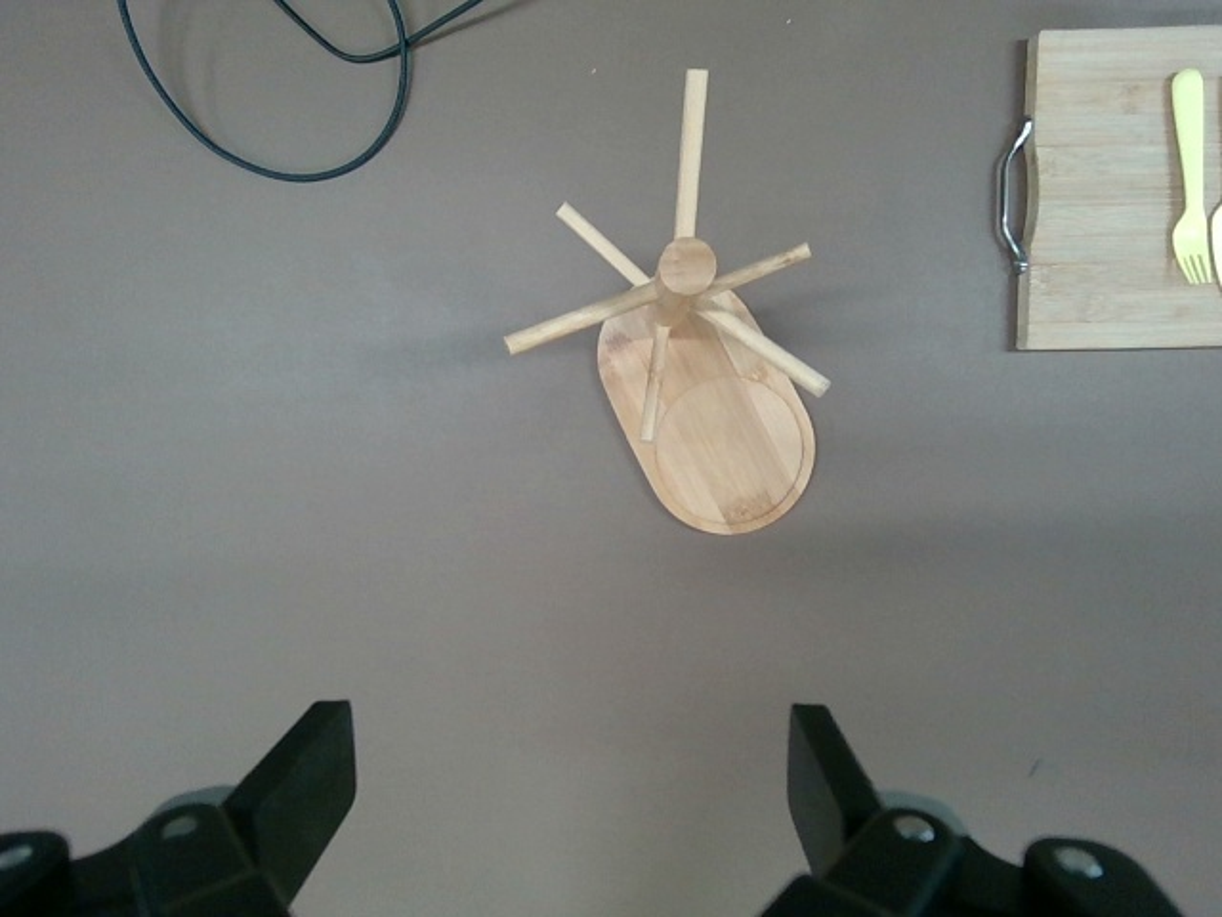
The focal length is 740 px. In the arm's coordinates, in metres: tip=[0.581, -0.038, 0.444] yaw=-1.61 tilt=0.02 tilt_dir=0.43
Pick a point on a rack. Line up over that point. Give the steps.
Rack: pixel (716, 413)
Going straight down, the gripper lands at: (610, 503)
Offset right in the picture ≈ 0.087 m
Offset up in the picture ≈ 0.072 m
Picture right, in the arm's axes = (cos(yaw), sin(yaw)) = (cos(-1.61), sin(-1.61)) = (-0.039, -0.999)
Picture up, in the arm's axes = (-sin(yaw), cos(yaw)) = (0.999, -0.039)
Move = offset right × picture right + offset up × picture up = 0.087 × (-0.039, -0.999) + 0.072 × (0.999, -0.039) = (0.069, -0.090) m
Goal = tip + move = (0.581, -0.038) + (0.069, -0.090) = (0.650, -0.128) m
Length of the move = √(0.069² + (-0.090)²) = 0.113 m
Lined up already (within 0.02 m)? 0.113 ≥ 0.02, so no
